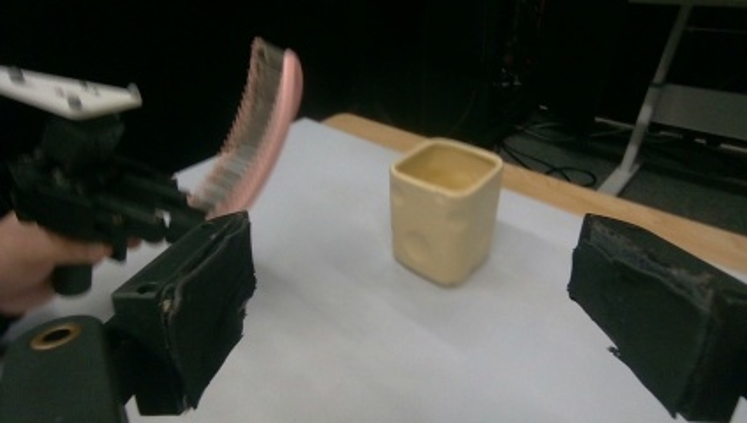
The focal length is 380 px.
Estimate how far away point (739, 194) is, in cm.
144.3
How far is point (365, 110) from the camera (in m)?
1.69
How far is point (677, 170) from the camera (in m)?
1.57
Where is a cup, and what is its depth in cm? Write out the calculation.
Pixel: (444, 177)
Opposite edges: (430, 279), (451, 140)
Apparent size = sqrt((451 - 430)^2 + (279 - 140)^2) = 141 px
Actual size: about 13.5 cm
Distance from the camera = focal length * actual size / apparent size = 380 * 13.5 / 141 = 36.4 cm
